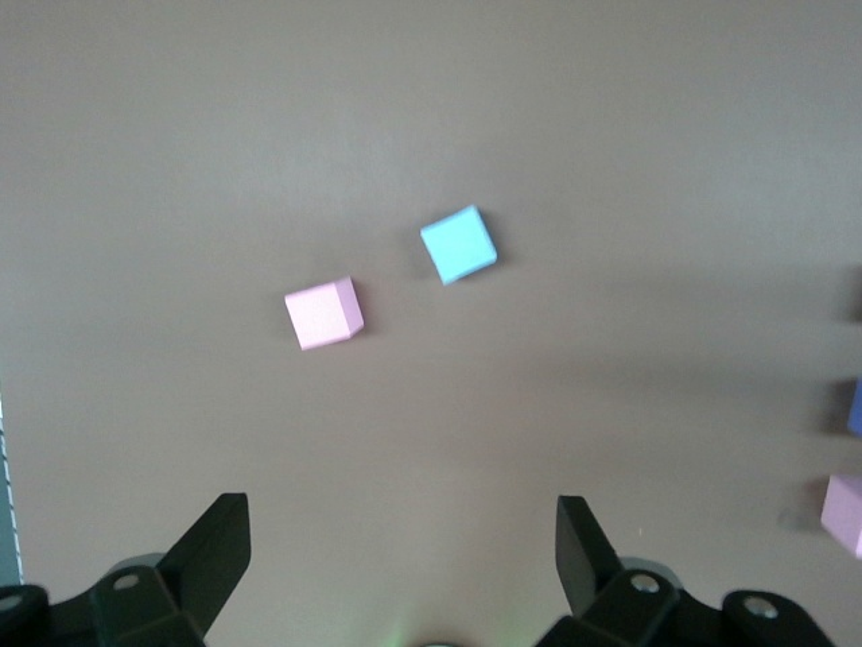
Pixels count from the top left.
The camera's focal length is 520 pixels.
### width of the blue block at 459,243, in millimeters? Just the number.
62

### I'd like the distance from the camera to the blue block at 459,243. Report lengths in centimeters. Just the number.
54

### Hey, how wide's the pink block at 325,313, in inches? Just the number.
3

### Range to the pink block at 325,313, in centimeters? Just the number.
57

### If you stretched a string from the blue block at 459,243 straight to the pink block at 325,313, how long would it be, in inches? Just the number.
7

